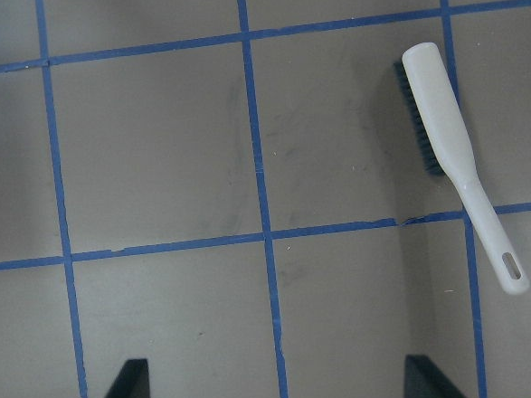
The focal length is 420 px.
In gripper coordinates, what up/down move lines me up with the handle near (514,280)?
It's 1.2 in down in the gripper's frame.
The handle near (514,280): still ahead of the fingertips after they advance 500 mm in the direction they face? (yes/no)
No
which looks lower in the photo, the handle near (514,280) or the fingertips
The fingertips are lower in the photo.
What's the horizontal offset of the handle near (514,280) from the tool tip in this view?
From here, 9.8 in to the right.
